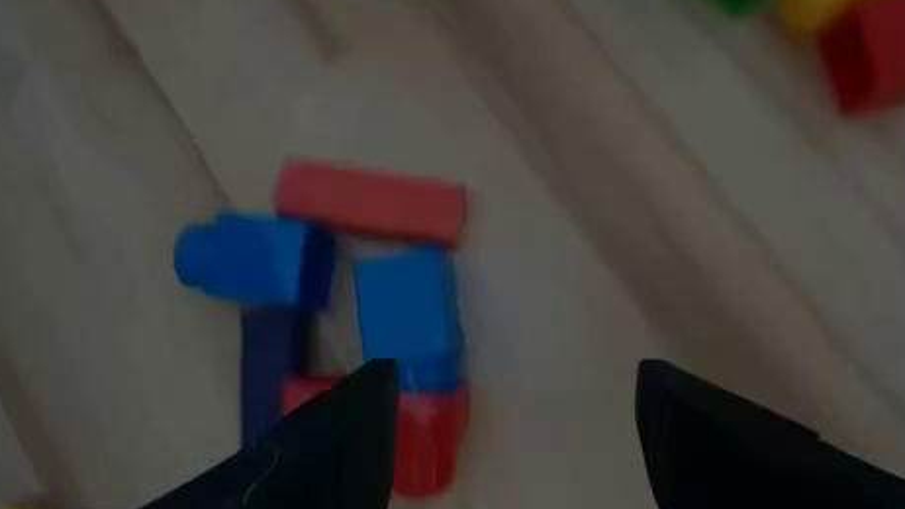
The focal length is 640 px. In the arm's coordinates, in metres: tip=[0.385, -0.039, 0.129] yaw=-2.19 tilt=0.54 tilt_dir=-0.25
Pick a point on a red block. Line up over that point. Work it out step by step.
Red block: at (375, 204)
Where the gripper would land: (567, 375)
Gap right in the image: about -0.073 m
Gap up in the image: about 0.066 m
Image right, in the arm's axes = (cos(yaw), sin(yaw)) = (cos(-2.19), sin(-2.19)) = (-0.580, -0.814)
Image up, in the arm's axes = (-sin(yaw), cos(yaw)) = (0.814, -0.580)
Move = gap right * image right + gap up * image up = -0.073 * (-0.580, -0.814) + 0.066 * (0.814, -0.580) = (0.096, 0.021) m
Target = tip + move = (0.385, -0.039) + (0.096, 0.021) = (0.481, -0.018) m
Distance to move = sqrt(0.096^2 + 0.021^2) = 0.098 m
Lined up before the move (within 0.02 m)? 0.098 >= 0.02, so no
